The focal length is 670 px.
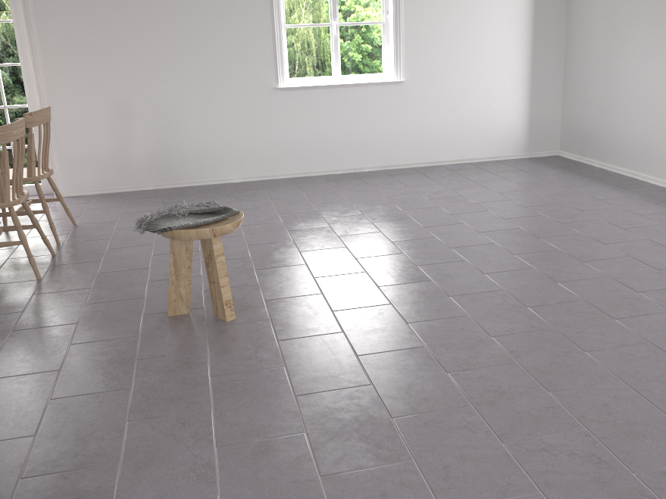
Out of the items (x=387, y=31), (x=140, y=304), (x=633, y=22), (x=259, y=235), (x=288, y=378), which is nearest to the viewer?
(x=288, y=378)

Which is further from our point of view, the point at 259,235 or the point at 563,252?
the point at 259,235

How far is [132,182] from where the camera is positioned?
623 cm

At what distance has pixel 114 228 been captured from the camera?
4.99 meters

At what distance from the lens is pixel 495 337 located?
2934 mm

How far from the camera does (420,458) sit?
213 cm

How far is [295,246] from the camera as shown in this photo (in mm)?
4356

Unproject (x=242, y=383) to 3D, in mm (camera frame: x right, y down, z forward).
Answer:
(-354, 527, 2652)

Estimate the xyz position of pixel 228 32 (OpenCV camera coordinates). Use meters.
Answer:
(-0.93, -1.94, 6.02)

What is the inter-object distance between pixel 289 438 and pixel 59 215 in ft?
12.8

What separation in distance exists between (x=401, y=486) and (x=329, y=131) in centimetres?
484

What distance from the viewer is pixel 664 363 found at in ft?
8.65

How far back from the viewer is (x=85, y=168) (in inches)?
240

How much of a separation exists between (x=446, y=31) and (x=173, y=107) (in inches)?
106

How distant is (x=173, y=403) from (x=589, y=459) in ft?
4.83

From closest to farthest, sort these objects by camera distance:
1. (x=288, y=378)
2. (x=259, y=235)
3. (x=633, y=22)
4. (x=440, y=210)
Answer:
(x=288, y=378), (x=259, y=235), (x=440, y=210), (x=633, y=22)

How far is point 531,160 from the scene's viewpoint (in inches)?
267

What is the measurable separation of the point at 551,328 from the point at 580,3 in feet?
14.9

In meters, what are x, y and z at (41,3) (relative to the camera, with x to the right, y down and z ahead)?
(-2.43, -2.06, 5.66)

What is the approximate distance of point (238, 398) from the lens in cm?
254

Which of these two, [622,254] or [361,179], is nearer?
[622,254]

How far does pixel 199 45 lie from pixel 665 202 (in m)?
4.09

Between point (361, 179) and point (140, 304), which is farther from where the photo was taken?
point (361, 179)
